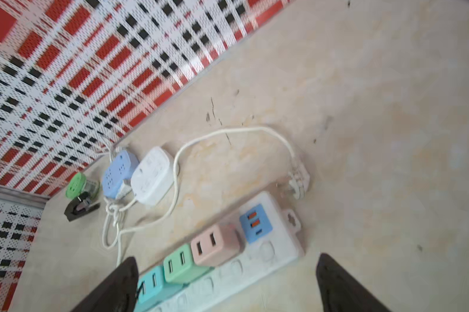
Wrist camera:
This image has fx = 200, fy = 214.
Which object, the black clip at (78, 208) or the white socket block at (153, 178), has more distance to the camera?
The black clip is further.
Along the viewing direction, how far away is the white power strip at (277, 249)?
The white power strip at (277, 249) sits about 21.4 cm away.
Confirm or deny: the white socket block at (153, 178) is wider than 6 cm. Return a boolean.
true
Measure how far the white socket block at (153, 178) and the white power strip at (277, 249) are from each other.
~26.1 cm
